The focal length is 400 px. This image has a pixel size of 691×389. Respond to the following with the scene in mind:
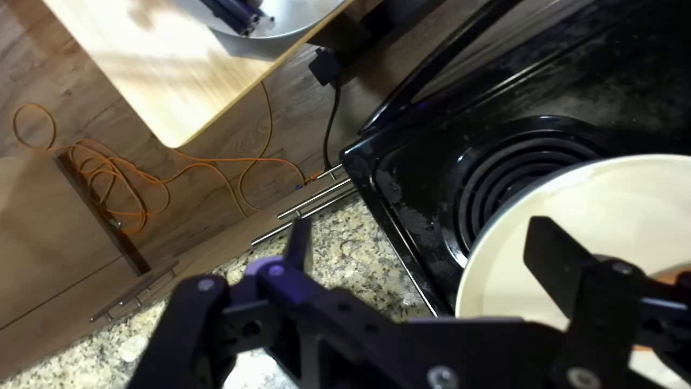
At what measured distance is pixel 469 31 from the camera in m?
0.42

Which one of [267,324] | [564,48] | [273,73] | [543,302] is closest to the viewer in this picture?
[267,324]

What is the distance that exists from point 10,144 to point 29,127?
0.13m

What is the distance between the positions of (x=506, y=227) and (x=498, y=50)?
0.535ft

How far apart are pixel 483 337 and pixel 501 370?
0.034ft

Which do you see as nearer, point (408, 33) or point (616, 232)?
point (616, 232)

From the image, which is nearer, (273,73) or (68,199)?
(273,73)

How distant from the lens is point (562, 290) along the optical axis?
0.13m

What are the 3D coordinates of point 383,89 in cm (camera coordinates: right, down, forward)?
(11.5, -34.6, 129.9)

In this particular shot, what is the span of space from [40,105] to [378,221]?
5.534 ft

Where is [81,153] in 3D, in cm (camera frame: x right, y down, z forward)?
(-103.8, -16.4, 154.1)

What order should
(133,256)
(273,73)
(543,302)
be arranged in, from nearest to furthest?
1. (543,302)
2. (273,73)
3. (133,256)

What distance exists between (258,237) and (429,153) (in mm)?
274

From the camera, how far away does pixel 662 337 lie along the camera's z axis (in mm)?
114

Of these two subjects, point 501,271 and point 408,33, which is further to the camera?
point 408,33

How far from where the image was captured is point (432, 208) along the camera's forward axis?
0.41m

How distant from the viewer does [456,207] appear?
40.1cm

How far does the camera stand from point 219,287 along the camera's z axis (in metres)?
0.11

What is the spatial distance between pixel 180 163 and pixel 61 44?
595 millimetres

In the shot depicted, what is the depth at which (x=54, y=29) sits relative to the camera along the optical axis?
1.43 metres

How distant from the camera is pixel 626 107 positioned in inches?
13.91

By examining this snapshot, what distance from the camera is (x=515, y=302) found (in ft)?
1.33

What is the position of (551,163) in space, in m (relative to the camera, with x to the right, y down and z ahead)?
(0.190, -0.030, 0.369)
